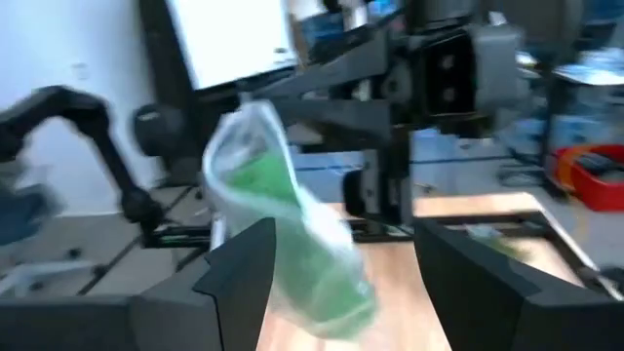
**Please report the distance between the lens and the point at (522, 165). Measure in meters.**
2.488 m

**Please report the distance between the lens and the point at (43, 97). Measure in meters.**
0.576 m

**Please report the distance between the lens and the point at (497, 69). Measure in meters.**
0.166 m

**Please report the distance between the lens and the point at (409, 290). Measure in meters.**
0.609 m

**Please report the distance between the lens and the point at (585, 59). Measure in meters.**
2.069 m

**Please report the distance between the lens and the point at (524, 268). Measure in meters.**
0.069 m

